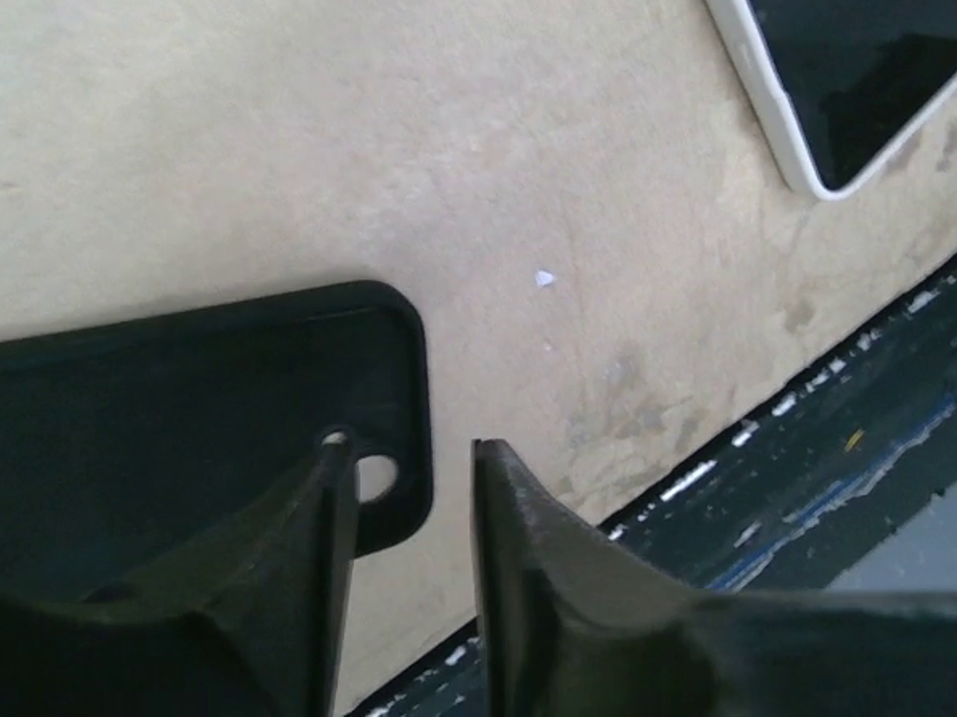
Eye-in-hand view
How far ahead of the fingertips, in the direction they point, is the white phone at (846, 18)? 4.1in.
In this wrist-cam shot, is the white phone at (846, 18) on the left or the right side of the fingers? Right.
